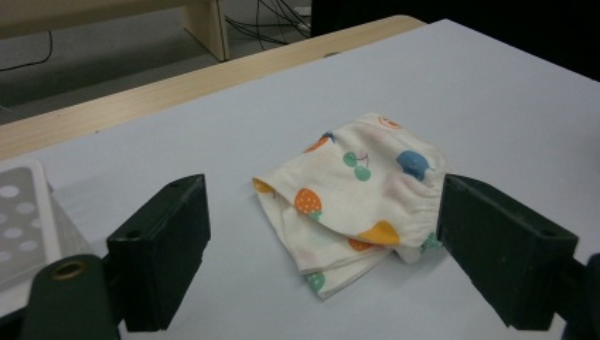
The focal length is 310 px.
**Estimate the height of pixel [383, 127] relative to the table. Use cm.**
4.1 cm

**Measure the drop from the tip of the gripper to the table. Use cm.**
12.7 cm

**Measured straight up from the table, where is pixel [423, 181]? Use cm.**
4.0 cm

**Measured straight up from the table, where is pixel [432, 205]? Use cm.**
3.8 cm

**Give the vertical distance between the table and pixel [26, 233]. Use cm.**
3.1 cm

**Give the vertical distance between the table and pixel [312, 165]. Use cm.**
2.3 cm

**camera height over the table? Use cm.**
21.4 cm

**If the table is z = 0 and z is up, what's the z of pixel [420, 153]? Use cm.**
4.7 cm

